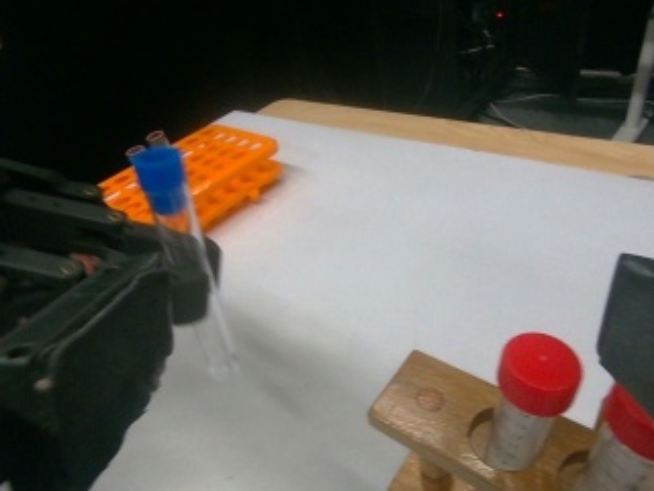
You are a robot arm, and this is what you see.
Q: How far is the point at (105, 316) from the point at (518, 95), in cm?
A: Approximately 214.9cm
Q: In terms of distance to the camera, which is greater: the point at (362, 469) or the point at (287, 56)?
A: The point at (287, 56)
Q: Tell me how far into the scene the point at (518, 95) sits, measured from the camera. I need it in cm.
A: Approximately 191.4cm
Q: How far away does the point at (636, 54) sit from the point where this was shot, in cm?
A: Approximately 170.4cm
Q: Quick one: depth of the point at (105, 316), in cm?
A: Approximately 6.6cm
Q: what depth is the point at (356, 150) at
I need it in cm.
A: Approximately 51.1cm
